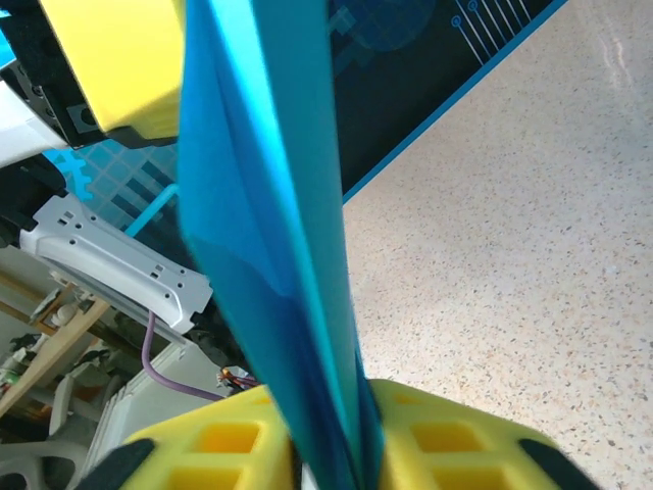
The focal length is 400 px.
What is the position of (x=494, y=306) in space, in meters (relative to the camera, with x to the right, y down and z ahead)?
(0.159, 0.055, 0.380)

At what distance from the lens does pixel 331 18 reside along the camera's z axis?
2.195ft

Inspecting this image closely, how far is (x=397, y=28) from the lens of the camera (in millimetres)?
695

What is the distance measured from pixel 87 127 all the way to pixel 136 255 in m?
0.331

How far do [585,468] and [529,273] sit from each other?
173mm

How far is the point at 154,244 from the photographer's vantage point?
779mm

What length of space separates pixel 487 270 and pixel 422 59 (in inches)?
19.04

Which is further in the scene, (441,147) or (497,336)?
(441,147)

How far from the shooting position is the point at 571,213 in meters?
0.387

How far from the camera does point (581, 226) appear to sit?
37.1cm

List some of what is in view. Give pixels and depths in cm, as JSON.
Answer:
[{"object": "creased cyan paper plane", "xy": [267, 256], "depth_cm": 5.5}]

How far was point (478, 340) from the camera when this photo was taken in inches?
14.52

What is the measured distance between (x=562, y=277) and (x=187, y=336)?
40.3 centimetres

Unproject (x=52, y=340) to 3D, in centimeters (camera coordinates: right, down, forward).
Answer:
(-155.1, 51.4, 222.5)

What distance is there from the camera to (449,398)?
1.153 feet

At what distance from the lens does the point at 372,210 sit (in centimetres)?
66.4

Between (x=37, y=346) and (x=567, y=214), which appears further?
(x=37, y=346)

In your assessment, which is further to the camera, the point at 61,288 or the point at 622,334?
the point at 61,288
